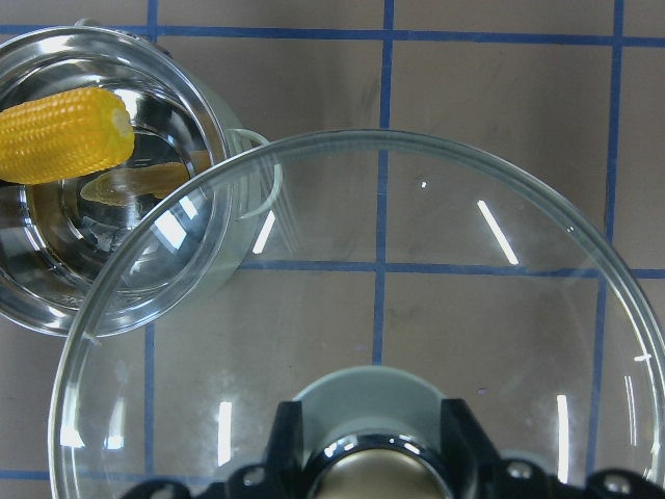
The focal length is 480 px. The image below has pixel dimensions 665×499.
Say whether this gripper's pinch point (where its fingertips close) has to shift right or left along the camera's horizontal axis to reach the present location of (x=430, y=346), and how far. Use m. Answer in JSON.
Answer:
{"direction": "right", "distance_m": 0.086}

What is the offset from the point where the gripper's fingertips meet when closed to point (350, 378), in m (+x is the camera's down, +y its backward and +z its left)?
(-0.017, 0.002, 0.007)

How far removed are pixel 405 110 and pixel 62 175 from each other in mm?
318

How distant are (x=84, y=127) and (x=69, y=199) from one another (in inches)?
6.34

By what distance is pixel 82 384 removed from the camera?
192 millimetres

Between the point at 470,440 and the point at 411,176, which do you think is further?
the point at 411,176

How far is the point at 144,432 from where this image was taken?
0.506 m

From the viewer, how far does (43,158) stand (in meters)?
0.327

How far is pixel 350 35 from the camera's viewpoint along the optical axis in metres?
0.489

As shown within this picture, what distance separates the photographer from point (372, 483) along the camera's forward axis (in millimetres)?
128

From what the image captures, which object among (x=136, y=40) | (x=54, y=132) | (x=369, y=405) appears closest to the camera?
(x=369, y=405)

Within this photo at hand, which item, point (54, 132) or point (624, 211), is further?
point (624, 211)

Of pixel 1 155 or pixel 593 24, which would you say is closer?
pixel 1 155

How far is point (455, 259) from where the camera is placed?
1.645 feet

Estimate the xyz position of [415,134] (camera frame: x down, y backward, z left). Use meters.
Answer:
(-0.046, -0.196, -0.031)

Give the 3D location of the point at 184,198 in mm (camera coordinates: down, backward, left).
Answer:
(-20, -201, 65)

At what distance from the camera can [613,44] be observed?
487mm

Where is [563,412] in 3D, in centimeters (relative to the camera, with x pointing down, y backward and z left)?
(17.4, -50.2, -23.5)

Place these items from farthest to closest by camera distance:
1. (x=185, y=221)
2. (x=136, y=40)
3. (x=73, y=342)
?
(x=136, y=40), (x=185, y=221), (x=73, y=342)

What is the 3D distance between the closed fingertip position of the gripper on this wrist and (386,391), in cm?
1.6

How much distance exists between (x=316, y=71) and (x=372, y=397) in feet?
1.343

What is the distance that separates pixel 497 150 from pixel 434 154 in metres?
0.325

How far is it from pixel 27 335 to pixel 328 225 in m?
0.342

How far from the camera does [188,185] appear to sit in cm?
19.9

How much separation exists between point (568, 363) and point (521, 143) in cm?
23.5

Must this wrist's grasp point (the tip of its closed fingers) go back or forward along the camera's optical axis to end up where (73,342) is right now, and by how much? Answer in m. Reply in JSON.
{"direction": "forward", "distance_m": 0.029}

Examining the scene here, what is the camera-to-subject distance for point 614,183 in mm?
496
